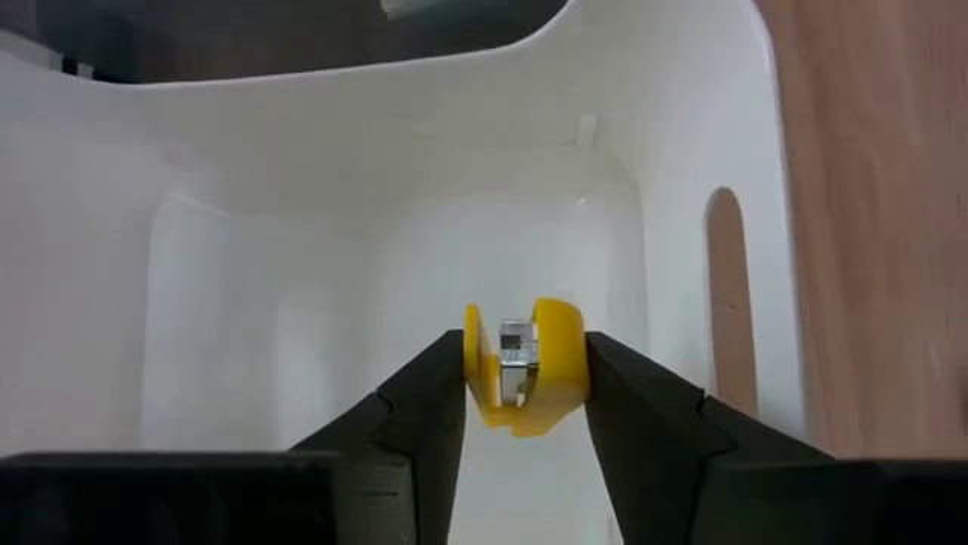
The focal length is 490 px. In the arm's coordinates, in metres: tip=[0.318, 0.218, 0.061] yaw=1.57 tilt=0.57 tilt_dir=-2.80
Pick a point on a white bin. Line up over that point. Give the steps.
White bin: pixel (378, 273)
Where the gripper would land: (532, 362)
Error right in the image: about -0.057 m
Error up in the image: about 0.030 m
Image right, in the arm's axes = (cos(yaw), sin(yaw)) = (cos(1.57), sin(1.57)) = (0.001, 1.000)
Image up, in the arm's axes = (-sin(yaw), cos(yaw)) = (-1.000, 0.001)
Move = error right * image right + error up * image up = -0.057 * (0.001, 1.000) + 0.030 * (-1.000, 0.001) = (-0.030, -0.057) m
Goal = tip + move = (0.318, 0.218) + (-0.030, -0.057) = (0.288, 0.161) m
Length of the move = sqrt((-0.030)^2 + (-0.057)^2) = 0.064 m
Already lined up (within 0.02 m)? 0.064 >= 0.02, so no
